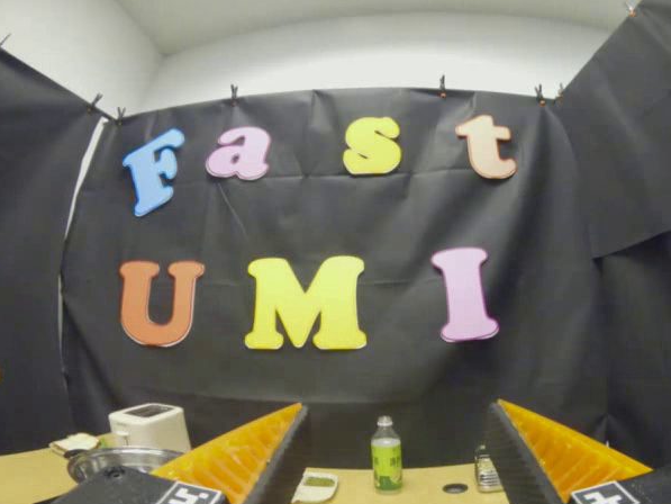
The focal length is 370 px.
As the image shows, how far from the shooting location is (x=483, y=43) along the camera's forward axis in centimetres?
180.0

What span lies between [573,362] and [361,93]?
124.2 centimetres

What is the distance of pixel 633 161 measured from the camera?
27.98 inches

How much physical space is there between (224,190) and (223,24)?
203.3cm

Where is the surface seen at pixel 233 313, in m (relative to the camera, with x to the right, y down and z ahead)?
(-0.306, 0.199, 1.026)

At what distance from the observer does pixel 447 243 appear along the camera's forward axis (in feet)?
3.371

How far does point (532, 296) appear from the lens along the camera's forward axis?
0.944 metres

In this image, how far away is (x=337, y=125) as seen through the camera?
1.183m

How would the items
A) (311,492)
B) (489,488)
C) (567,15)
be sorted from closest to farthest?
(489,488), (311,492), (567,15)

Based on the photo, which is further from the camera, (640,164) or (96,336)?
(96,336)

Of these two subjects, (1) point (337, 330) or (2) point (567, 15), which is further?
(2) point (567, 15)

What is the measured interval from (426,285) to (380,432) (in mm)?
503

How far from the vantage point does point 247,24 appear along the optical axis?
84.25 inches

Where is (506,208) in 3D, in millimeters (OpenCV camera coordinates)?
(518, -157, 1013)

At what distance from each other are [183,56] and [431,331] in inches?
108.49

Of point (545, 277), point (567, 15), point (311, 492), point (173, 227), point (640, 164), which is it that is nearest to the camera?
point (311, 492)

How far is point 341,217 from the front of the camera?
42.94 inches

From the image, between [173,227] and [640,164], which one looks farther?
[173,227]

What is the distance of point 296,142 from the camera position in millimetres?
1165

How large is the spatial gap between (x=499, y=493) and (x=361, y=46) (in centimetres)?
244.9

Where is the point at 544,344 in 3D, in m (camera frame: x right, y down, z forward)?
(0.597, 0.305, 0.887)

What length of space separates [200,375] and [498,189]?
112.6cm

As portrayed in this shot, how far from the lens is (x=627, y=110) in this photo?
70.8 centimetres
